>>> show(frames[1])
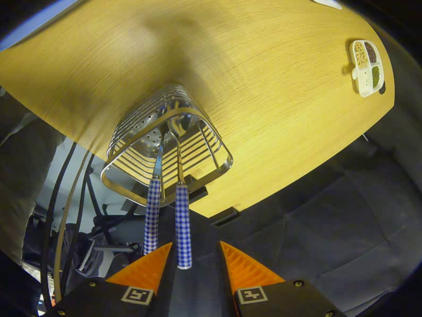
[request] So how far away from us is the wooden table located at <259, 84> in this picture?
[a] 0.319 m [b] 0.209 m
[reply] b
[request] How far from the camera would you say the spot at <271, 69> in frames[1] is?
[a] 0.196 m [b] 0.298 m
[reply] a
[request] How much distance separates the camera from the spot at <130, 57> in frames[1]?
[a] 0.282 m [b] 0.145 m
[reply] b
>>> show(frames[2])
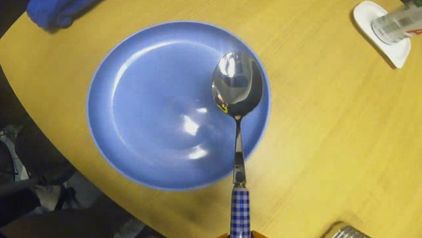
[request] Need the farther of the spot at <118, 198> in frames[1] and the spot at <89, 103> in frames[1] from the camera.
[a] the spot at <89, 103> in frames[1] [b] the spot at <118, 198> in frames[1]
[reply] b
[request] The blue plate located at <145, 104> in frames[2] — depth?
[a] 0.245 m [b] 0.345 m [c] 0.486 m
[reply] a
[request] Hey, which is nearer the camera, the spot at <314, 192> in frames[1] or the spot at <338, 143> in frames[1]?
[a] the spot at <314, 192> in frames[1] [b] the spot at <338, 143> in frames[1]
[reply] b
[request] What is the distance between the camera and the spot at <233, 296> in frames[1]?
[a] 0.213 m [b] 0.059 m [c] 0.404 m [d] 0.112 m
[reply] b
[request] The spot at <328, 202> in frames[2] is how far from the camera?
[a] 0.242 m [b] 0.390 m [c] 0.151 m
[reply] a
